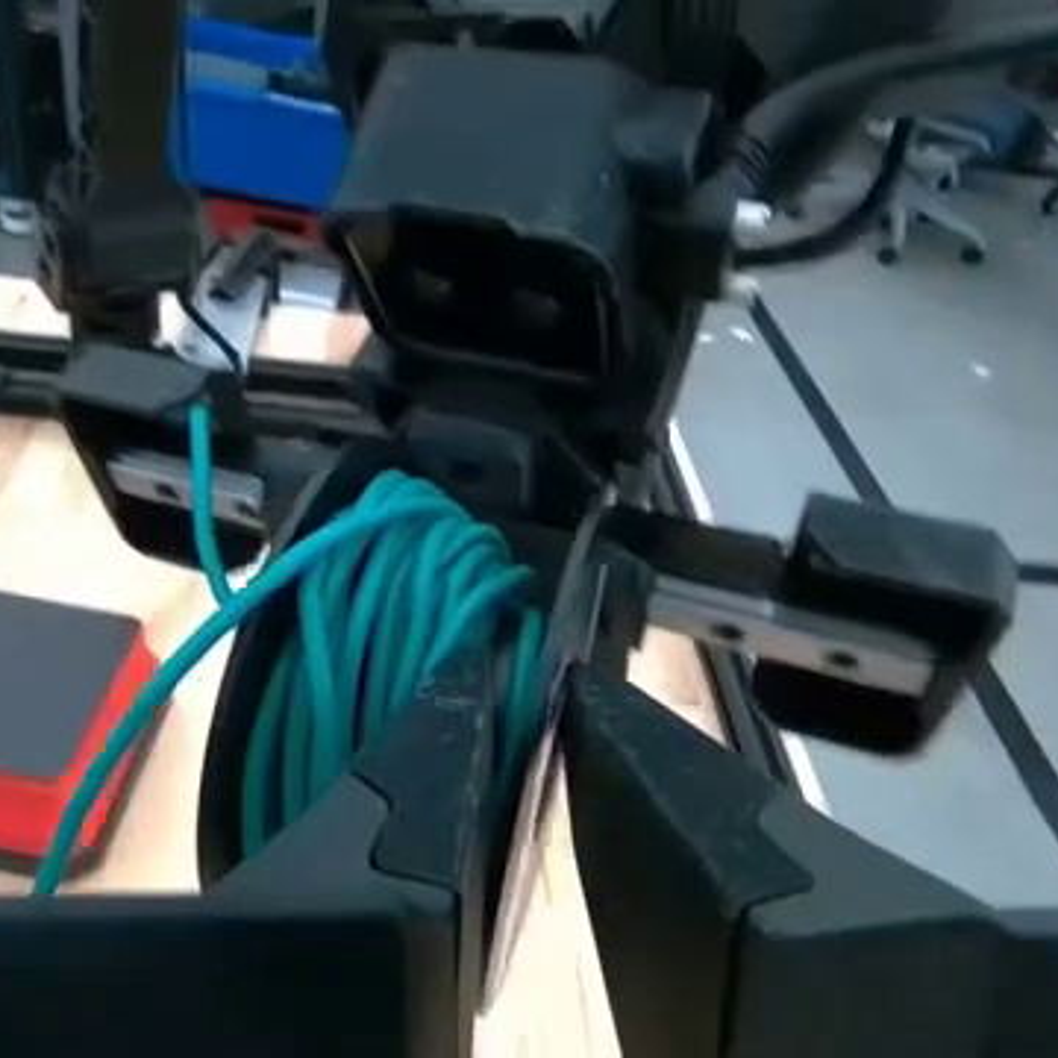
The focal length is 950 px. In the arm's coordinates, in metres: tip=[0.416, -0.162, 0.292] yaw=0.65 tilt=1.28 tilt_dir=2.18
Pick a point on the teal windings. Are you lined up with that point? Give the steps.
Teal windings: at (374, 615)
Going straight down, the gripper lands: below the image
Offset right in the image ≈ -0.018 m
Offset up in the image ≈ 0.020 m
Image right, in the arm's axes = (cos(yaw), sin(yaw)) = (cos(0.65), sin(0.65)) = (0.796, 0.605)
Image up, in the arm's axes = (-sin(yaw), cos(yaw)) = (-0.605, 0.796)
Move = offset right × image right + offset up × image up = -0.018 × (0.796, 0.605) + 0.020 × (-0.605, 0.796) = (-0.026, 0.005) m
Goal = tip + move = (0.416, -0.162) + (-0.026, 0.005) = (0.390, -0.157) m
Length of the move = √((-0.026)² + 0.005²) = 0.026 m
Lined up (within 0.02 m)? 0.026 ≥ 0.02, so no
